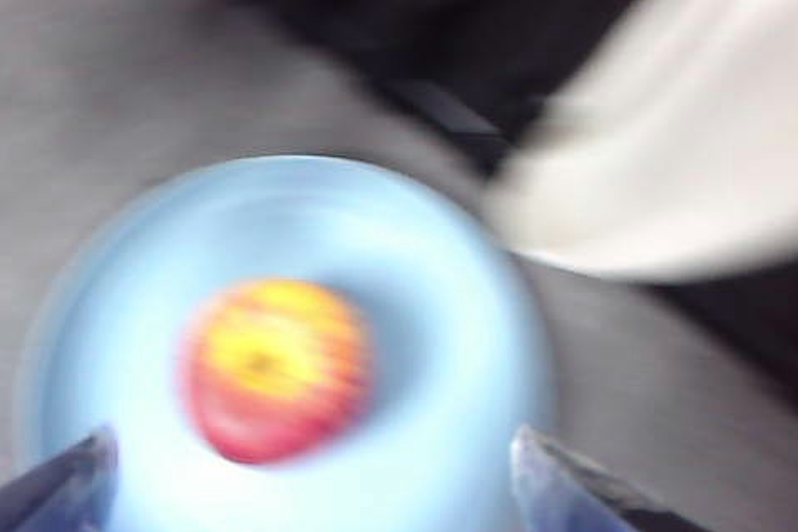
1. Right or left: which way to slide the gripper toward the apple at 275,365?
left
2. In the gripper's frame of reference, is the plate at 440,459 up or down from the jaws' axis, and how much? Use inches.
3.6 down
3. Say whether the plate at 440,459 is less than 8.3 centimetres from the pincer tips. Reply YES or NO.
NO
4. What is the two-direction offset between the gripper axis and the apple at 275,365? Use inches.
0.6 left / 1.5 down
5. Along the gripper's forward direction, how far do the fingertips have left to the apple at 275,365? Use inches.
4.8
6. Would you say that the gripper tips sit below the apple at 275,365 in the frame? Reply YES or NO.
YES
